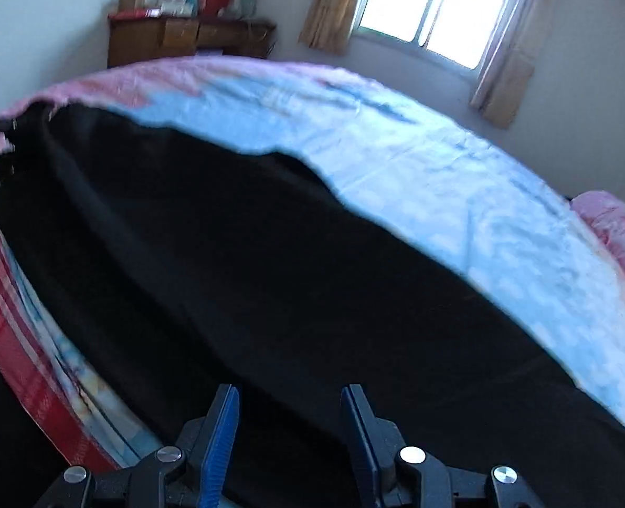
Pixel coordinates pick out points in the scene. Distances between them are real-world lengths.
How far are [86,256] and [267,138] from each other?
0.27 meters

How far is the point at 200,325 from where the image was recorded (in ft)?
0.49

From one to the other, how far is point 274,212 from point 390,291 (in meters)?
0.09

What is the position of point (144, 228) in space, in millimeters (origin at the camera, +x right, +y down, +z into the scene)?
(-109, -20, 192)

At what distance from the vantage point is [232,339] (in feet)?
0.49

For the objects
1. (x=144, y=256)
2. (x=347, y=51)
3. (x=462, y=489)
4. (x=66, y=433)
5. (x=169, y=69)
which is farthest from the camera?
(x=347, y=51)

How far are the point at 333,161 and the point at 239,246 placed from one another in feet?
0.73

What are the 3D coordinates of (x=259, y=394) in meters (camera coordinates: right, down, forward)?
(-0.023, 0.061, 0.131)

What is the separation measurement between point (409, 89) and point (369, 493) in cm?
247.0

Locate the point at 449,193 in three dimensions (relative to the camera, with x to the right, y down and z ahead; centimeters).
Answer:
(19.4, -9.2, 42.7)

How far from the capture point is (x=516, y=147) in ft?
6.03

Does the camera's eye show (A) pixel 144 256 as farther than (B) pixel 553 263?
No

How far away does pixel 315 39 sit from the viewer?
204.6cm

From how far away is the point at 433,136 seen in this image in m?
0.73

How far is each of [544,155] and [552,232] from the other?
1.79 meters

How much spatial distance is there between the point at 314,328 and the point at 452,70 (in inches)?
93.86

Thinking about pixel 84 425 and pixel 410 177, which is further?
pixel 410 177

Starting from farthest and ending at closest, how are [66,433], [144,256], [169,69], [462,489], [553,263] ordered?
[169,69] → [553,263] → [144,256] → [66,433] → [462,489]

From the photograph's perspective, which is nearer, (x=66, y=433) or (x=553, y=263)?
(x=66, y=433)

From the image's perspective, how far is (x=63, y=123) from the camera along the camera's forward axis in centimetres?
25.2

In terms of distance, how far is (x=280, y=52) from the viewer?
7.564 ft

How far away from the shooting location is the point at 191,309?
0.512ft

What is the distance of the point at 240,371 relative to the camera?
137 millimetres
